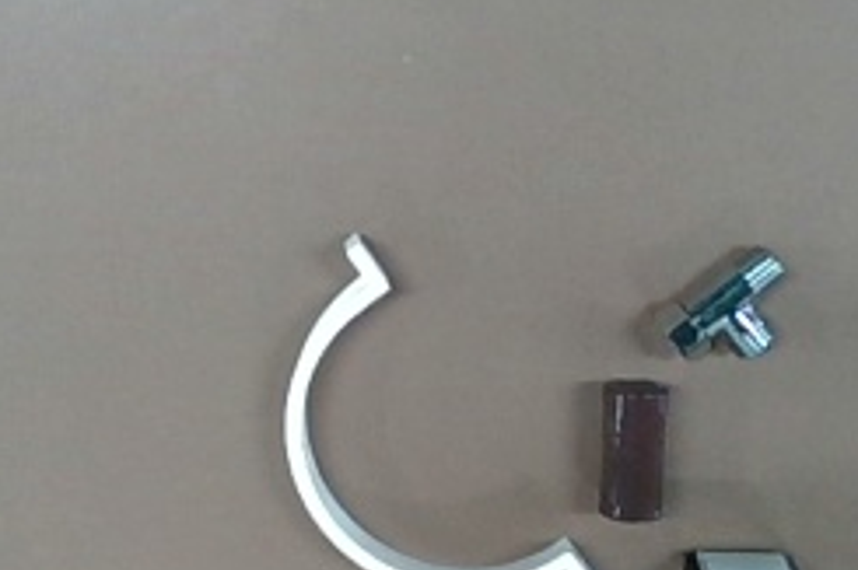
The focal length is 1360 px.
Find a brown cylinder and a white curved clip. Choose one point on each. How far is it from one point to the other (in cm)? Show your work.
Brown cylinder: at (635, 407), depth ≈ 60.8 cm
White curved clip: at (555, 564), depth ≈ 62.9 cm
Offset across the image ≈ 8.1 cm
Depth offset = 62.9 − 60.8 = 2.1 cm
Straight-line distance = √(offset across the image² + depth offset²) = √(8.1² + 2.1²) = 8.4 cm
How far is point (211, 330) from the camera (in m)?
0.641
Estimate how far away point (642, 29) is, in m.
0.600
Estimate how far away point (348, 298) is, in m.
0.615
